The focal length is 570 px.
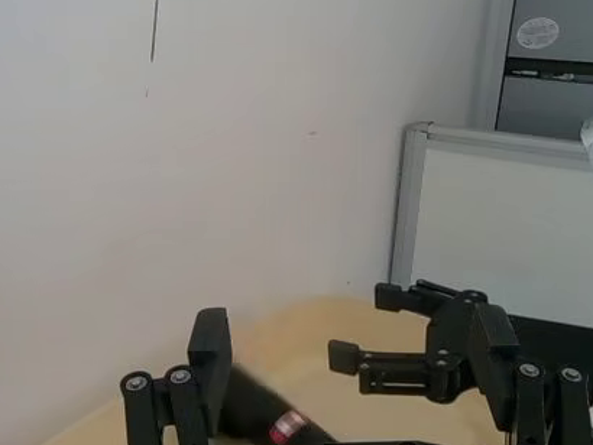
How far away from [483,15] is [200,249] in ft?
2.244

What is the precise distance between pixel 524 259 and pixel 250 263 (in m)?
0.375

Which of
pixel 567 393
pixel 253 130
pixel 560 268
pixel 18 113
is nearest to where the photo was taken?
pixel 567 393

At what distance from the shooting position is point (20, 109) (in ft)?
1.221

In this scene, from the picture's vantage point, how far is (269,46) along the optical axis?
543 mm

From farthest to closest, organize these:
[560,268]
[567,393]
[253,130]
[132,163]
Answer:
[560,268]
[253,130]
[132,163]
[567,393]

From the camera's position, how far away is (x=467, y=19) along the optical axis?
897 mm

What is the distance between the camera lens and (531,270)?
0.729 meters

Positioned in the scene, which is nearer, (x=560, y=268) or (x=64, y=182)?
(x=64, y=182)

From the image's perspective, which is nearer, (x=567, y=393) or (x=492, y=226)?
(x=567, y=393)

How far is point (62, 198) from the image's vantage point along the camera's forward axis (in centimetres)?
40.7

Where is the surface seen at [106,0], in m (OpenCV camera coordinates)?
(-0.126, -0.147, 0.404)

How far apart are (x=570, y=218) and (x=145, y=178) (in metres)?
0.517

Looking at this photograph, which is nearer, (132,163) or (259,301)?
(132,163)

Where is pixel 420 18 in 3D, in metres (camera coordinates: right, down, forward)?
(0.165, -0.270, 0.765)

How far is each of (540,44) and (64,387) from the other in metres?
0.857

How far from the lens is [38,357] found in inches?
16.24

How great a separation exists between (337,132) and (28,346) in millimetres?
402

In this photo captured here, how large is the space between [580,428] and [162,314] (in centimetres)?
41.7

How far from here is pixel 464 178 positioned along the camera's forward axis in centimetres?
75.9

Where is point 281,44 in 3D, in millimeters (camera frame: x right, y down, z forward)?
(-13, -167, 556)

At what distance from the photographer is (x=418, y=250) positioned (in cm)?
81.7

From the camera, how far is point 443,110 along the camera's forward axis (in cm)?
89.8
